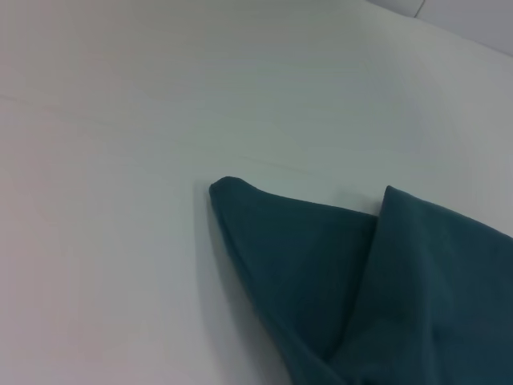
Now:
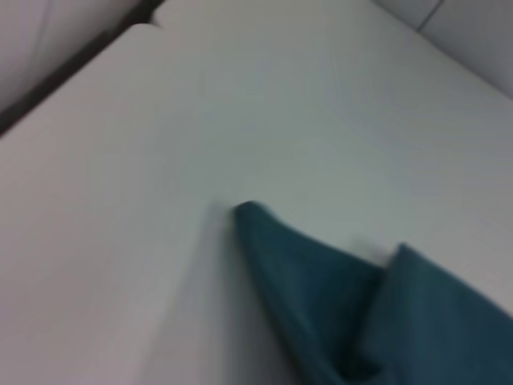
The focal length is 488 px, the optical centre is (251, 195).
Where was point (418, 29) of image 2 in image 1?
out of view
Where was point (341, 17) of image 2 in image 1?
out of view
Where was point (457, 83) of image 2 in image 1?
out of view
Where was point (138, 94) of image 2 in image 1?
out of view
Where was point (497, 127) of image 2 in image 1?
[339, 28]
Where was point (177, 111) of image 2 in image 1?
out of view
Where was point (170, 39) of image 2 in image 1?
out of view
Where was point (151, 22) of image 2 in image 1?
out of view
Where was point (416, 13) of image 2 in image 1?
out of view
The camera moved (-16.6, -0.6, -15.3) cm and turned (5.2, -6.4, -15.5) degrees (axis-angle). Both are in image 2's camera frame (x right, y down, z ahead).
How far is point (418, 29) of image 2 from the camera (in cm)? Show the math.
In image 1: out of view, so can't triangulate
Depth ≈ 95.8 cm
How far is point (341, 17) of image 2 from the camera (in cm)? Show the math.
In image 1: out of view, so can't triangulate
Depth ≈ 79.3 cm
